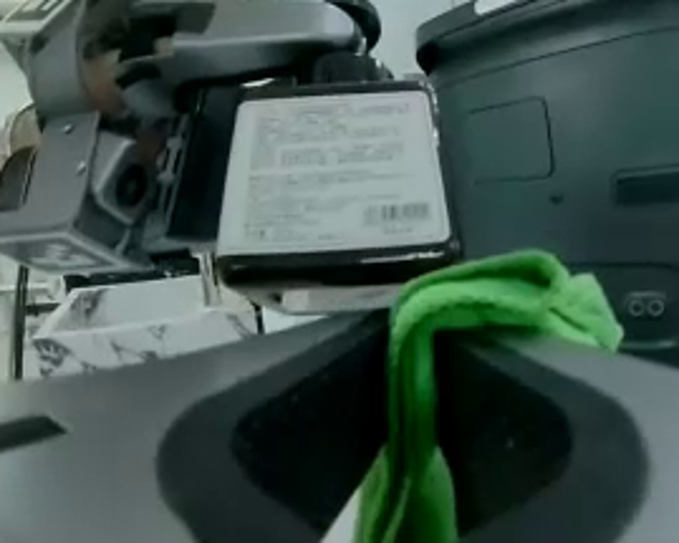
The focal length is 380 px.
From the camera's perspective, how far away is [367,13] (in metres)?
0.147

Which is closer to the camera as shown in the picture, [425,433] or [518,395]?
[518,395]

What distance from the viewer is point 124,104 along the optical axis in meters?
0.152

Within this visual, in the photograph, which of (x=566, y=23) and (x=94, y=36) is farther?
(x=566, y=23)

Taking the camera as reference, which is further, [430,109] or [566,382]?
[430,109]

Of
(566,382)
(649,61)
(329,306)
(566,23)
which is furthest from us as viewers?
(566,23)

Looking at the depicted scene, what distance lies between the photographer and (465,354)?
94 millimetres

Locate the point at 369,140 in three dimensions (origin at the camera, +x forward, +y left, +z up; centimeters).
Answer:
(10.2, -0.8, 3.6)

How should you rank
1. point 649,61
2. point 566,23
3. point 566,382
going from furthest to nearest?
1. point 566,23
2. point 649,61
3. point 566,382

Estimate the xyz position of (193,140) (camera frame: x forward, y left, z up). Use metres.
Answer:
(0.168, 0.069, 0.056)

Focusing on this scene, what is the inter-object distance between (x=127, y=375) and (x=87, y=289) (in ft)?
4.028

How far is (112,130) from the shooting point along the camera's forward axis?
0.145m

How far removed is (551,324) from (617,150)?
45.4 centimetres

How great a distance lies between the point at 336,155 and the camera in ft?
0.332

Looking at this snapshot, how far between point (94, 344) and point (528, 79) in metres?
0.915

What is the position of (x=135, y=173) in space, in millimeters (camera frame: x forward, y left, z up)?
(151, 85, 35)

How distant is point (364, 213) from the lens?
9.7 cm

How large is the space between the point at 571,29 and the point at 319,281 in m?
0.536

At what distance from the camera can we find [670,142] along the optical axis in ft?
1.134

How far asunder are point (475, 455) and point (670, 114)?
496mm

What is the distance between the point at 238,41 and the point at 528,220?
1.677ft

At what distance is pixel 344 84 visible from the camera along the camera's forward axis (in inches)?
4.24

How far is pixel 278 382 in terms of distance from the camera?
80 mm
